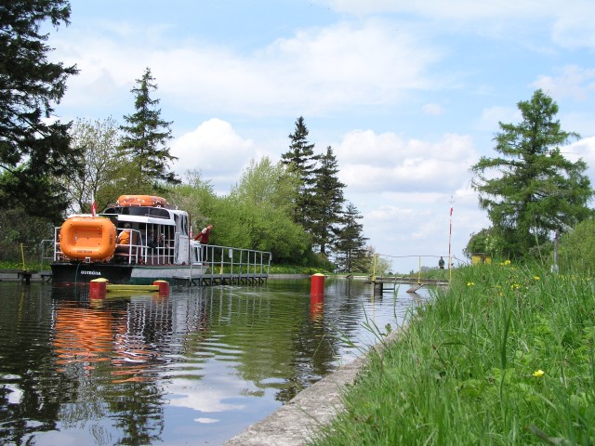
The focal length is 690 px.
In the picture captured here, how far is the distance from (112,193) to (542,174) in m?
31.7

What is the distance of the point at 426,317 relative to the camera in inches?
282

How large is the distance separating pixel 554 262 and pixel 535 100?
48398 mm

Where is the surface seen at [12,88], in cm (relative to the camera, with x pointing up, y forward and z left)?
(612, 3153, 1299)

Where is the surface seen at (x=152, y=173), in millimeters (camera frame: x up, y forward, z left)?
(4563, 63469, 13348)

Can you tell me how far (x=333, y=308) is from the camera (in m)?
20.2

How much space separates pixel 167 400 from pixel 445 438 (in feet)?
13.7

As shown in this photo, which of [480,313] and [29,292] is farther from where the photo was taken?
[29,292]

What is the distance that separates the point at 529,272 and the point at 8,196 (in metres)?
28.5

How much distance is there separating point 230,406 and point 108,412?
1.21m

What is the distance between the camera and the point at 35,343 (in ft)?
34.3

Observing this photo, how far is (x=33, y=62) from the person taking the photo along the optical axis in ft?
102

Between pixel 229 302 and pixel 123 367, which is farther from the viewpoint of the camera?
pixel 229 302

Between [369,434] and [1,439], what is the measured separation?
3.20 metres

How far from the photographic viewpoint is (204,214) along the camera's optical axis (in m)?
59.0

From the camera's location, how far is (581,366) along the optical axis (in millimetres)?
4363

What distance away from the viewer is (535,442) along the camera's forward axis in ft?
10.3

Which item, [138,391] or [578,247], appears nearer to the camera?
[138,391]

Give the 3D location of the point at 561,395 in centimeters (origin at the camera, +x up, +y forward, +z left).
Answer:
(-82, 329, -125)

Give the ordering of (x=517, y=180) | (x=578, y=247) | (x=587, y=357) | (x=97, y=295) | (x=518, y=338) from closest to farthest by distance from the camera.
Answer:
(x=587, y=357) < (x=518, y=338) < (x=578, y=247) < (x=97, y=295) < (x=517, y=180)

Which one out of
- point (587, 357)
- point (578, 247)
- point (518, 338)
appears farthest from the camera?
point (578, 247)

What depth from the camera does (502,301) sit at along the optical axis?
6.43 meters

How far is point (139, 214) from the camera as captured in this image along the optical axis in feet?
102
